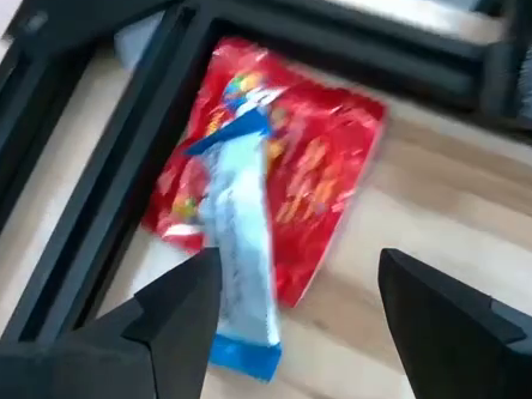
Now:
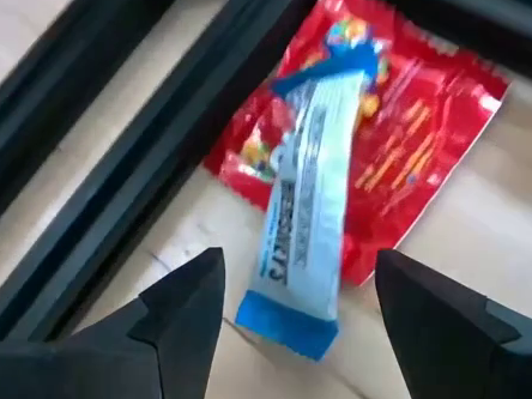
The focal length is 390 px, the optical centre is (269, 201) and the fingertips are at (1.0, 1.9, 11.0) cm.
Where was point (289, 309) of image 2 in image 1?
[235, 340]
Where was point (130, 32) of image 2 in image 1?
[48, 107]
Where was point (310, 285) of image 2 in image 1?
[251, 318]
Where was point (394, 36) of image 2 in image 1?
[283, 83]
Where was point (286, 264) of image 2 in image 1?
[228, 302]
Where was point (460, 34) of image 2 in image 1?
[338, 68]
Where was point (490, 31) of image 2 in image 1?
[361, 67]
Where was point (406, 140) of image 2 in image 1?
[312, 172]
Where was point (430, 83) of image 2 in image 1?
[322, 119]
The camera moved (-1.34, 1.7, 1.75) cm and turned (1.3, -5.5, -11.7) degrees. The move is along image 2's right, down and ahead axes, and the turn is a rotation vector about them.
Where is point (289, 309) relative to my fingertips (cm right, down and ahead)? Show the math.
In image 1: (235, 340)
Lens distortion: small
Corrected for the turn = (235, 340) rotated by (-1.3, 5.5, 11.7) degrees = (244, 343)
Disparity in x = 244 - 289 = -45 px
Pixels from centre = 244 - 269 = -25 px
Depth = (focal length * move right - pixels from centre * move ahead) / disparity = (390 * (-1.34) - (-25) * 1.75) / (-45) = (-522.6 - (-43.75)) / (-45) = -478.85 / (-45) = 10.6 cm
Right of the camera = (x - centre x) * depth / focal length = (289 - 269) * 10.6 / 390 = 0.5 cm
Down from the camera = (y - centre y) * depth / focal length = (309 - 201) * 10.6 / 390 = 2.9 cm
Offset = (right, down, depth) - fingertips = (0.5, 2.9, 10.6) - (1.0, 1.9, 11.0) = (-0.5, 1.0, -0.4) cm
Would closing now pinch that exact spot? yes
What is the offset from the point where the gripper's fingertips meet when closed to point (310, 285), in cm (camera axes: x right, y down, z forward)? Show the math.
In image 1: (251, 318)
Lens distortion: small
Corrected for the turn = (251, 318) rotated by (-1.3, 5.5, 11.7) degrees = (264, 325)
Disparity in x = 264 - 310 = -46 px
Pixels from centre = 264 - 269 = -5 px
Depth = (focal length * move right - pixels from centre * move ahead) / disparity = (390 * (-1.34) - (-5) * 1.75) / (-46) = (-522.6 - (-8.75)) / (-46) = -513.85 / (-46) = 11.2 cm
Right of the camera = (x - centre x) * depth / focal length = (310 - 269) * 11.2 / 390 = 1.2 cm
Down from the camera = (y - centre y) * depth / focal length = (285 - 201) * 11.2 / 390 = 2.4 cm
Offset = (right, down, depth) - fingertips = (1.2, 2.4, 11.2) - (1.0, 1.9, 11.0) = (0.2, 0.5, 0.2) cm
Would closing now pinch that exact spot? yes
